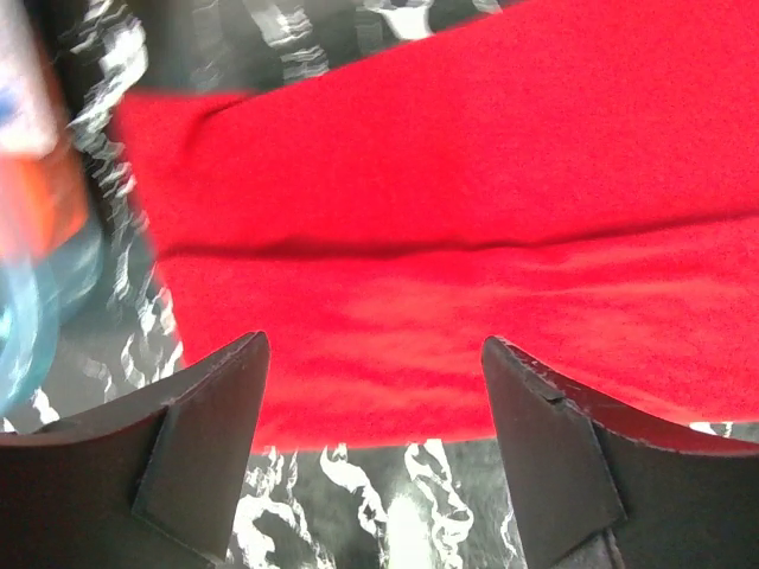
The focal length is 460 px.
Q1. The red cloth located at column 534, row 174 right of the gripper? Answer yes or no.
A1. Yes.

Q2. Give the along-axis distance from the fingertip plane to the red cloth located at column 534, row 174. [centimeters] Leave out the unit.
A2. 10.2

